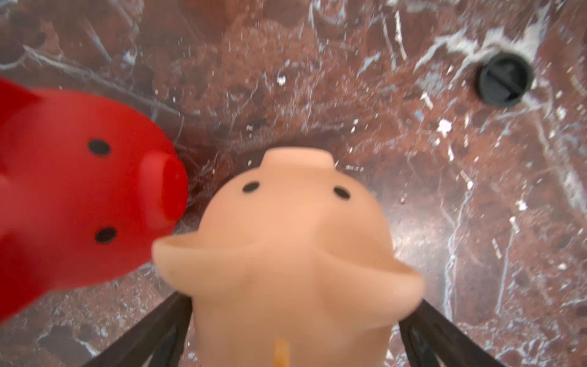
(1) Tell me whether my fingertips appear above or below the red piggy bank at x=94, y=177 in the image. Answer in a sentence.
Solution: In the image, the fingertips are below the red piggy bank at x=94, y=177.
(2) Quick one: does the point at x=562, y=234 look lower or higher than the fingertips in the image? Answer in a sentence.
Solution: The point at x=562, y=234 is higher in the image.
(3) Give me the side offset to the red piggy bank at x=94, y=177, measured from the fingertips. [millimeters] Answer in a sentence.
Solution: To line the gripper up with the red piggy bank at x=94, y=177, it needs to move 84 mm to the left.
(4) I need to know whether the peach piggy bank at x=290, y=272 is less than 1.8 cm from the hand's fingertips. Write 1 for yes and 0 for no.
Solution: 0
